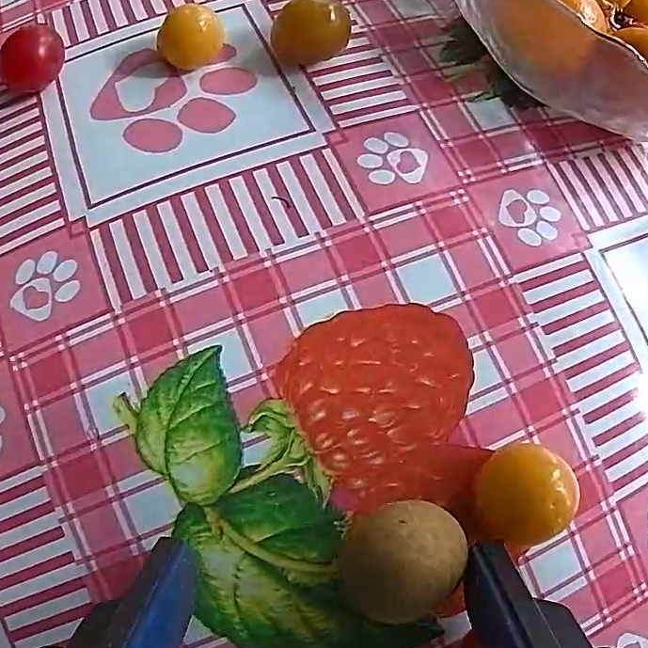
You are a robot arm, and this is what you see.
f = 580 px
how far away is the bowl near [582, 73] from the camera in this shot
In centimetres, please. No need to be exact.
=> Along the camera's viewing axis, the bowl near [582, 73] is 12 centimetres out.
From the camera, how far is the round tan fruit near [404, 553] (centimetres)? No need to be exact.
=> In camera coordinates, the round tan fruit near [404, 553] has a depth of 11 centimetres.
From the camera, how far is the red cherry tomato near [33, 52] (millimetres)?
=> The z-distance from the camera to the red cherry tomato near [33, 52] is 130 millimetres.
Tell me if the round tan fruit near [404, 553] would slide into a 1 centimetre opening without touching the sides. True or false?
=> false
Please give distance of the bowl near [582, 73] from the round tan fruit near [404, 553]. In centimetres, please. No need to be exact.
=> The round tan fruit near [404, 553] lies at a distance from the bowl near [582, 73] of about 13 centimetres.
